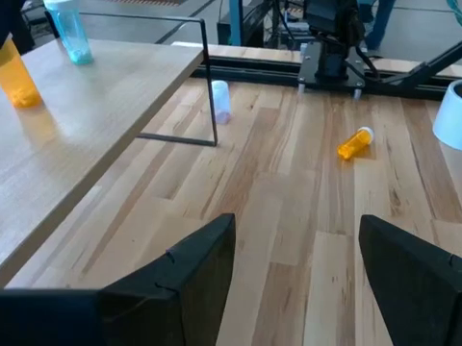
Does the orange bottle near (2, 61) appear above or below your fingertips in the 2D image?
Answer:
In the 2D image, the orange bottle near (2, 61) is above the fingertips.
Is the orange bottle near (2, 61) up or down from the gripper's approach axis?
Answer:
Move the gripper up.
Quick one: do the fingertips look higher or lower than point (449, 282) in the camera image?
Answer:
In the camera image, the fingertips appear higher than point (449, 282).
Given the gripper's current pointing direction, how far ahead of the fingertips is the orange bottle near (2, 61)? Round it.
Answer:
7 in more.
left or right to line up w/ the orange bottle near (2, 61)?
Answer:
My answer: left.
